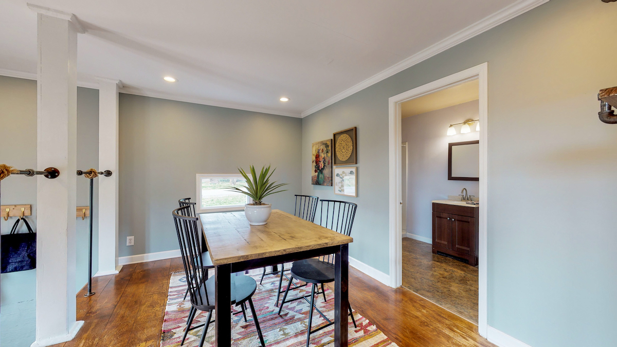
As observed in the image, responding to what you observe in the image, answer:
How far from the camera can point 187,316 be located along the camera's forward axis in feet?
6.73

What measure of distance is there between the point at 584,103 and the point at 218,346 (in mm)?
2492

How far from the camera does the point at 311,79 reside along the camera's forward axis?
2951 mm

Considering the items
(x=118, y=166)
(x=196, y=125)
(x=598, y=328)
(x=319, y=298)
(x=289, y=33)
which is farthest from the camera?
(x=196, y=125)

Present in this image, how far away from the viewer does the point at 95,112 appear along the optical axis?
10.1 ft

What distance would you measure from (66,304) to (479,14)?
3.77 m

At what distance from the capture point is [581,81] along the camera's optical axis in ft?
4.58

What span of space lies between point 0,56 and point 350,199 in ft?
13.5

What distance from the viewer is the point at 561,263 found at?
1.46 m

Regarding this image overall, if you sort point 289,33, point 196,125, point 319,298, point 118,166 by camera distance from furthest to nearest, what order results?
point 196,125
point 118,166
point 319,298
point 289,33

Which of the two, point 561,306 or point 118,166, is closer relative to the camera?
point 561,306

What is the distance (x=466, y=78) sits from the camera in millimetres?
1959

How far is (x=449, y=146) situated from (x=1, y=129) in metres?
6.09

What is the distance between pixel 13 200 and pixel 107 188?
3.01 feet

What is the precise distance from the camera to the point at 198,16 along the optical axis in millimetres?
1773

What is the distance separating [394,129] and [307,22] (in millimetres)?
1417

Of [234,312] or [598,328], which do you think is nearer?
[598,328]

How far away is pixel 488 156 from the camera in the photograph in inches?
70.9

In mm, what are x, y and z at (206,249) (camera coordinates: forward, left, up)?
(2467, 1070, -792)

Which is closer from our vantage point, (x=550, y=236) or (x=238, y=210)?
(x=550, y=236)

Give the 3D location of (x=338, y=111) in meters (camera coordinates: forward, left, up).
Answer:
(3.59, -0.45, 0.94)

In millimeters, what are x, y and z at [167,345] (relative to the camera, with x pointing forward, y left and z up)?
(1701, 1017, -1245)

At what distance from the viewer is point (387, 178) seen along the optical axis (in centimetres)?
270
